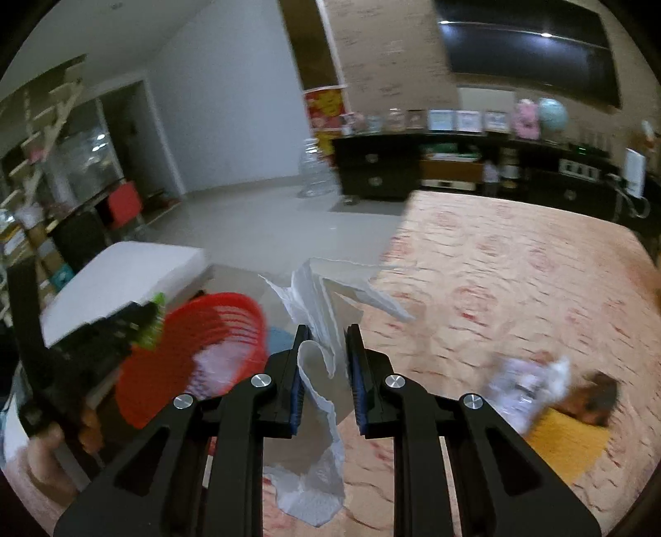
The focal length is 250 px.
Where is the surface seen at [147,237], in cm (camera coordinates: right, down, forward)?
(-188.5, -36.7, 216.6)

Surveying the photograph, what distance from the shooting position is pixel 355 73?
1.347 m

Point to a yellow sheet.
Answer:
(570,446)

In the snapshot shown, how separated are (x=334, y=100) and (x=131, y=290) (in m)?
1.735

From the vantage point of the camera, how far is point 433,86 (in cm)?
118.7

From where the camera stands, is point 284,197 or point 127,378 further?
point 284,197

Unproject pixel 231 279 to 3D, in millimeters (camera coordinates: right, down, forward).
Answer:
(-481, 33, 1215)

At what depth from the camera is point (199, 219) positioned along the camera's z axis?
7.064ft

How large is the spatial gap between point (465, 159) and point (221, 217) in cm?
187.8

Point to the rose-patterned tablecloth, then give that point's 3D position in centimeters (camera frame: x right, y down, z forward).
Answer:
(517,281), at (27.1, 1.3, 29.3)

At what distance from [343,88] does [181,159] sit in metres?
2.453

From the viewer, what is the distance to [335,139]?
1312mm

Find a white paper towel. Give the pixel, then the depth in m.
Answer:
(320, 314), 0.123 m

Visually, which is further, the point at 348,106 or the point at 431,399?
the point at 348,106

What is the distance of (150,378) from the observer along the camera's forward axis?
0.844ft

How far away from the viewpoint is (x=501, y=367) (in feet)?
0.608

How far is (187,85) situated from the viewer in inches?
76.78

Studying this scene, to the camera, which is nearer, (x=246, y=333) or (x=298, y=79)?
(x=246, y=333)

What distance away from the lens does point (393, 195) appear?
1.383 m

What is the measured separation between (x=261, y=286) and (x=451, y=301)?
3.038ft
